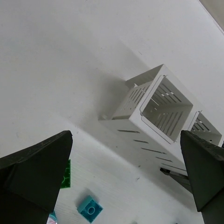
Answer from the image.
<question>How much further along its pointing direction must the tool tip go to reach the level of the white containers located at <161, 105> (cm)? Just the number.</question>
<answer>16.6</answer>
<question>How far left/right must the TCP travel to sit in line with the white containers located at <161, 105> (cm)?</question>
<answer>right by 6.5</answer>
